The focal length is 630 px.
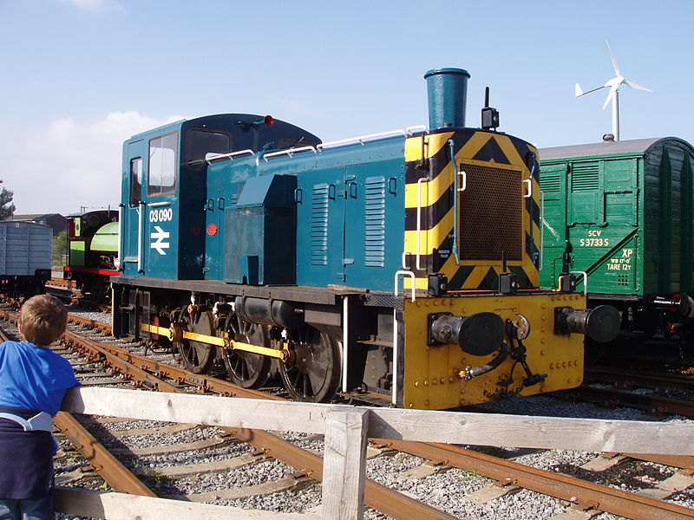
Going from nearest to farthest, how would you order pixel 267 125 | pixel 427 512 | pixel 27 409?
pixel 27 409 < pixel 427 512 < pixel 267 125

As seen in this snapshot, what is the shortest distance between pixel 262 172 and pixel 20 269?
16.3m

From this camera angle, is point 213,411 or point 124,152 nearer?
point 213,411

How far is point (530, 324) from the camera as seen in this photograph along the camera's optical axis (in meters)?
5.93

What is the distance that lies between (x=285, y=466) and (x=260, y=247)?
273 cm

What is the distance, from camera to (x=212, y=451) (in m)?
5.32

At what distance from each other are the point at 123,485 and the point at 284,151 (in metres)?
4.23

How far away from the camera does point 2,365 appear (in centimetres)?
286

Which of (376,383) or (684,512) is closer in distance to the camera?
(684,512)

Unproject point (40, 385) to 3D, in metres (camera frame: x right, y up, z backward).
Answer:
(-1.38, -0.56, -2.85)

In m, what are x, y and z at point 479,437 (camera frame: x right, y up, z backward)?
(0.56, -0.75, -2.67)

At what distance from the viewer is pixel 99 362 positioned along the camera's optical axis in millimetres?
9742

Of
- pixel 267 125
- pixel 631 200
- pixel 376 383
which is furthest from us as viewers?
pixel 631 200

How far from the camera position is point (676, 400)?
685cm

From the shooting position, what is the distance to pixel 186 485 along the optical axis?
4.57 m

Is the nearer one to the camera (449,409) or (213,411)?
(213,411)

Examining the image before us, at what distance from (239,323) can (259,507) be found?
12.0 feet

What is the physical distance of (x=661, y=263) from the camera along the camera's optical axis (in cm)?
1055

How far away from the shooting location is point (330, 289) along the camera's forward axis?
630 cm

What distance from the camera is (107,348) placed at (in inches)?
398

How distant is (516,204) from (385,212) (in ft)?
4.57

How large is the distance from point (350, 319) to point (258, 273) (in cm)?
164

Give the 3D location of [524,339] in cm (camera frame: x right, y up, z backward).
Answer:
(162, -73, -581)
